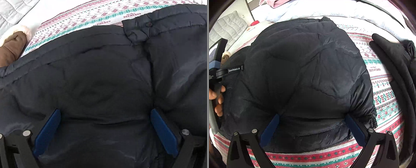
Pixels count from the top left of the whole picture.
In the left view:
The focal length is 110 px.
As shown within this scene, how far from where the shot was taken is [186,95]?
0.080 meters

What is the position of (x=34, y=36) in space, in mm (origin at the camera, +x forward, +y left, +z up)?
(315, 244, 165)

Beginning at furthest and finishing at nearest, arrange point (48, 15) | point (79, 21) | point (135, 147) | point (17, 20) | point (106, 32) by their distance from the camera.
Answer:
point (17, 20), point (48, 15), point (79, 21), point (106, 32), point (135, 147)

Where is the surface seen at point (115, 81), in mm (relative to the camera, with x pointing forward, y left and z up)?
(114, -13, 3)

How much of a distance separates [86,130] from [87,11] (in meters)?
0.289

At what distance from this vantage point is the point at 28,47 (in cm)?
28.8

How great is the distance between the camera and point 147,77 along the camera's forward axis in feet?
0.364

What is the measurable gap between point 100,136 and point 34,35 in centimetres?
39.1

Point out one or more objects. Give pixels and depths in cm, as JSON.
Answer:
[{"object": "patterned knit blanket", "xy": [90, 13], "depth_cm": 25.3}, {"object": "dark puffy jacket", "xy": [109, 73], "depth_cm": 11.6}]

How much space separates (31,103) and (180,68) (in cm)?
18.4

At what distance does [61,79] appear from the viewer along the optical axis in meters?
0.130

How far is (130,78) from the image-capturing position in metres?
0.112

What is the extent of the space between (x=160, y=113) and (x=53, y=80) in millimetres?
125

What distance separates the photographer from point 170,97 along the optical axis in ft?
0.294

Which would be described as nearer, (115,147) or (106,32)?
(115,147)

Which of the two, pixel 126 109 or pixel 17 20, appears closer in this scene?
pixel 126 109

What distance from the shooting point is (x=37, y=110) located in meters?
0.129

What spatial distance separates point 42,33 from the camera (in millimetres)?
301
